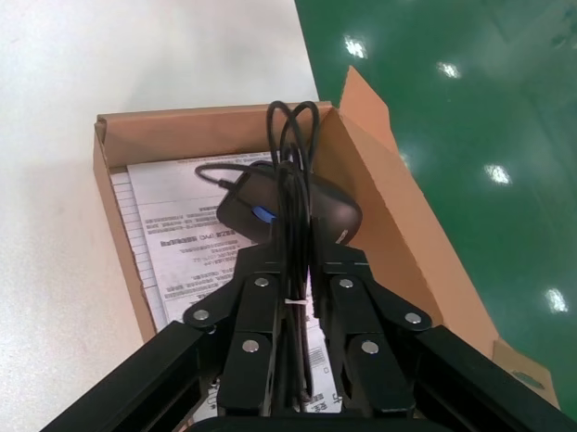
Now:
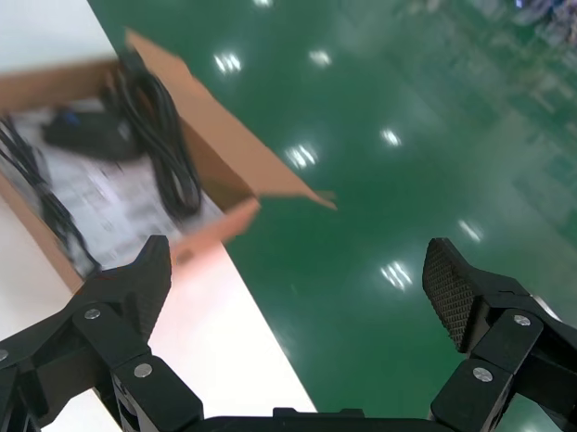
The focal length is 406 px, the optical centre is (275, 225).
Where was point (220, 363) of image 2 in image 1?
out of view
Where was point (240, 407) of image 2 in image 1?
out of view
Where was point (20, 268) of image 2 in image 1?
hidden
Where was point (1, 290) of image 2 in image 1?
out of view
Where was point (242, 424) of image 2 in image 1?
on the gripper
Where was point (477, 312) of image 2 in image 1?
on the gripper
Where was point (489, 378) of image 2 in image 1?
on the gripper
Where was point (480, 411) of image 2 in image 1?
on the gripper
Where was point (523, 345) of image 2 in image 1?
on the gripper
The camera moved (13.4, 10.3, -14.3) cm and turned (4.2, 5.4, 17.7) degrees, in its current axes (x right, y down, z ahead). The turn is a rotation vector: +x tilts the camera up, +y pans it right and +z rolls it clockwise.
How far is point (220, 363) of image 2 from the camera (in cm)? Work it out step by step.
Same point in image 1: out of view, so can't triangulate
Depth ≈ 35.5 cm
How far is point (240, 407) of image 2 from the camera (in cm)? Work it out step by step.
Same point in image 1: out of view, so can't triangulate
Depth ≈ 33.9 cm
